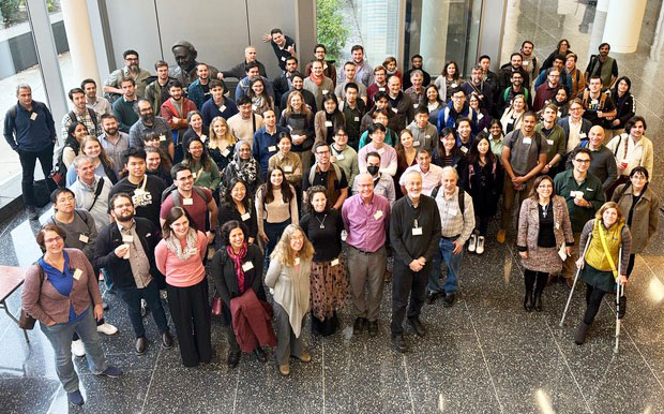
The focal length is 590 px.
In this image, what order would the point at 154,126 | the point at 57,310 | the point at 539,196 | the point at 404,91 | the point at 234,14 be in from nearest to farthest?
the point at 57,310
the point at 539,196
the point at 154,126
the point at 404,91
the point at 234,14

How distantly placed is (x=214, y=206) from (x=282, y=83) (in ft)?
12.7

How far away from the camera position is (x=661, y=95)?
501 inches

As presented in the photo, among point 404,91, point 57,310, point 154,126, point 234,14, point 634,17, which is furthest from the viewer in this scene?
point 634,17

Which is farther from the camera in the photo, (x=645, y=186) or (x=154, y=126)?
(x=154, y=126)

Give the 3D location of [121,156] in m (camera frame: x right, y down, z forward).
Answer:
(-2.28, -0.55, 6.34)

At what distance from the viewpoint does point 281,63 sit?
1008cm

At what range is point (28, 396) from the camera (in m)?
5.22

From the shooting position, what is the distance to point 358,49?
30.4 ft

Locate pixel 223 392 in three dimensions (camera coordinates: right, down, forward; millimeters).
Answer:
(-972, 1651, 5234)

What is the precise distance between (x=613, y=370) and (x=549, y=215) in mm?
1548

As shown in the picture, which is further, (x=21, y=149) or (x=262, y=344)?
(x=21, y=149)

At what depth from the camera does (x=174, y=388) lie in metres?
5.27

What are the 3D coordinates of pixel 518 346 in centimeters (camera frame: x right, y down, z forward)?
(182, 136, 572)

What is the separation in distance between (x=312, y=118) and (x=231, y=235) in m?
3.17

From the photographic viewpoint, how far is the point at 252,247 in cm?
504

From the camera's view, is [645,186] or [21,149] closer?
[645,186]

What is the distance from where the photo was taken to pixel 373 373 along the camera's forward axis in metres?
5.41

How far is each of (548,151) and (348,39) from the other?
17.2ft

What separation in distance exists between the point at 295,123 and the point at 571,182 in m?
3.36

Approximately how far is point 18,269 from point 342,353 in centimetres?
333

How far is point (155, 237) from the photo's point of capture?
5.50 metres

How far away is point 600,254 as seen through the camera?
5.49 meters
